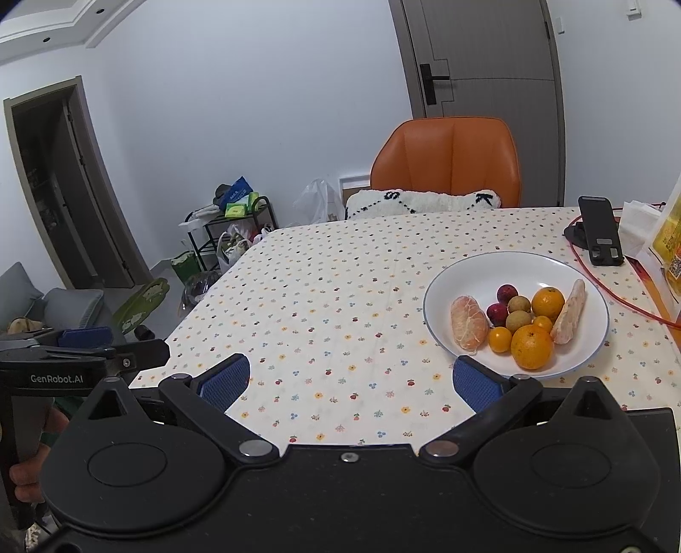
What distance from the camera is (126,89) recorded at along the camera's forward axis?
1.703m

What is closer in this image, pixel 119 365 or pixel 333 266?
pixel 119 365

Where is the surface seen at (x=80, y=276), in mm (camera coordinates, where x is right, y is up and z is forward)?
(-3030, 54, 2606)

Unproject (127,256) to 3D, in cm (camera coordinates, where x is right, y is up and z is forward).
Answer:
(-199.4, 22.2, 234.0)

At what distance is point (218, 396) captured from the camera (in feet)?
0.325

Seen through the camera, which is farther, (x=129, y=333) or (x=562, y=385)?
(x=129, y=333)

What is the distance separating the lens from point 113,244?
2289mm

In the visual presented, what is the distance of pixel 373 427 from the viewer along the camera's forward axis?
25.8 cm

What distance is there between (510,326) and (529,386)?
9.40 inches

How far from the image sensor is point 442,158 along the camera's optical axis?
34.42 inches

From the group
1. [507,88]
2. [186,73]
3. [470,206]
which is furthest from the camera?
[186,73]

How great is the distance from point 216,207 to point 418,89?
145.6 centimetres

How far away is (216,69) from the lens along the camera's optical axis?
1.577 meters

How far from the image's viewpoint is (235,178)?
2004 millimetres

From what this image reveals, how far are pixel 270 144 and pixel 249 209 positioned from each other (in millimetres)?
432

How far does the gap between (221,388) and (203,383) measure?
11mm

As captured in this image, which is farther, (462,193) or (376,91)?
(376,91)

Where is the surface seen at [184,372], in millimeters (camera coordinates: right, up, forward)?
(-218, -119, 364)

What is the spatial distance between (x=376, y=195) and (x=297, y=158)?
112.8 cm

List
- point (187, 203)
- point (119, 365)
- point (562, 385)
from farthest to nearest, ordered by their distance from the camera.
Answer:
point (187, 203)
point (562, 385)
point (119, 365)

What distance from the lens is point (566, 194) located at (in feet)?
4.923

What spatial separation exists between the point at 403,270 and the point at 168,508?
1.458ft

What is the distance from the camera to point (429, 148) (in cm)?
88.1
